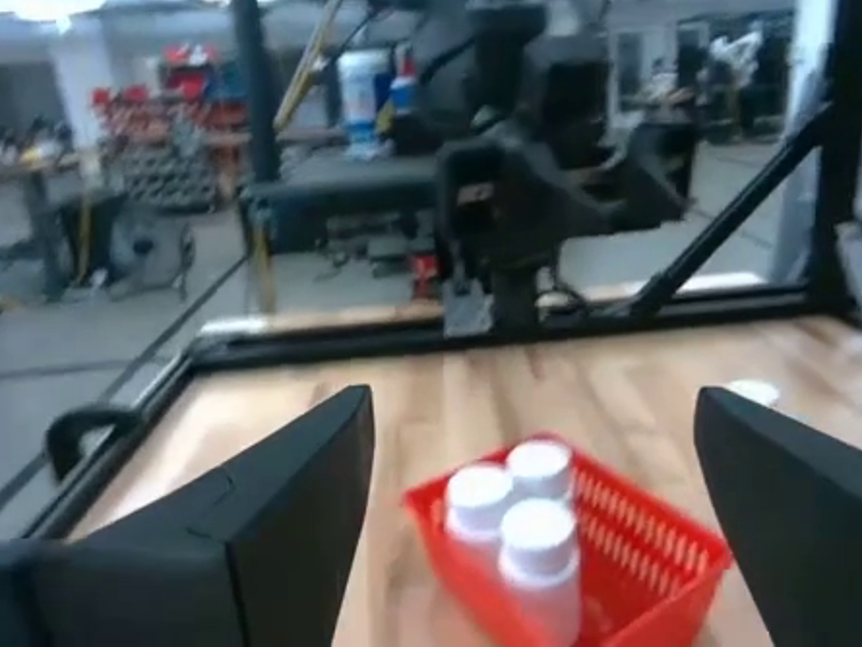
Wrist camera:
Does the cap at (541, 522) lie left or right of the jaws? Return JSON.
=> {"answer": "right"}
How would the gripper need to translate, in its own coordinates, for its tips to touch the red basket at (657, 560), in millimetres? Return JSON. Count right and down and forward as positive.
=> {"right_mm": 86, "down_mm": 193, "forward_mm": 177}
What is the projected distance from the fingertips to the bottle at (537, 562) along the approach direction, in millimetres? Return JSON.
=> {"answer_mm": 139}
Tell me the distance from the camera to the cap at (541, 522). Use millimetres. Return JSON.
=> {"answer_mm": 310}
